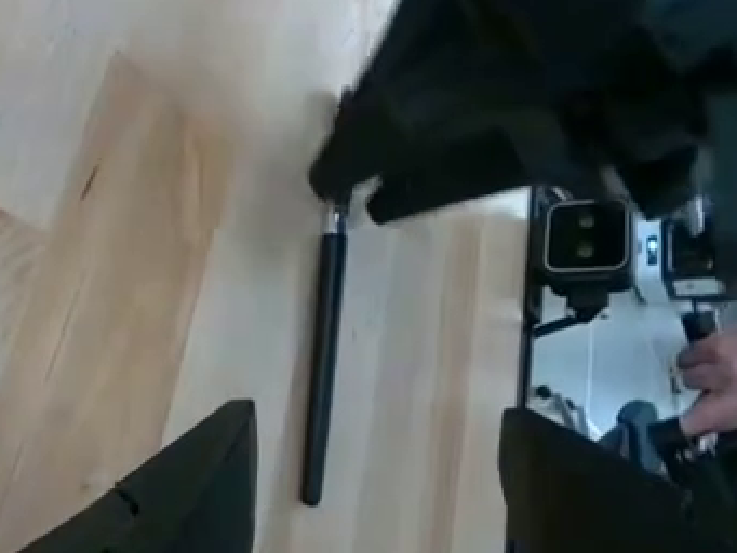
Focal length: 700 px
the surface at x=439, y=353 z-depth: 29.4 centimeters
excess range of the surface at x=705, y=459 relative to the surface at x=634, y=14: 42.2 centimeters
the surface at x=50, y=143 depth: 13.9 centimeters
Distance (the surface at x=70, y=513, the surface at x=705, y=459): 54.6 centimeters
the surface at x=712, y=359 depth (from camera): 56.9 centimeters
